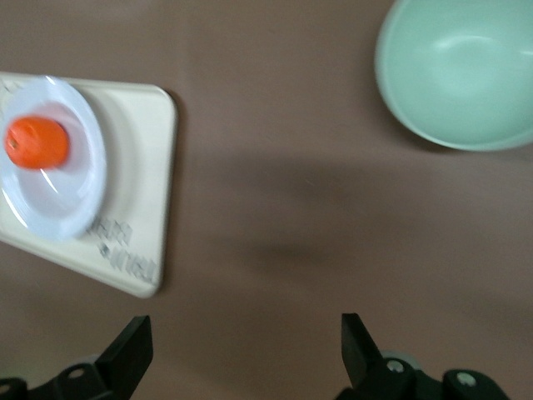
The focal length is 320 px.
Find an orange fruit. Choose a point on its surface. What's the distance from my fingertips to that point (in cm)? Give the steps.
Where the fingertips would meet: pixel (247, 318), depth ≈ 16.4 cm
Orange fruit: pixel (36, 141), depth ≈ 41.3 cm
Ahead = object depth − fingertip depth = 41.3 − 16.4 = 24.9 cm
Right of the fingertips ≈ -29.0 cm
Down from the fingertips ≈ -13.7 cm
Distance = √(ahead² + right² + down²) = √(24.9² + (-29.0)² + (-13.7)²) = 40.6 cm
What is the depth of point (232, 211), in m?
0.37
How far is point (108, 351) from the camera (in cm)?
11.7
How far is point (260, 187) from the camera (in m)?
0.35
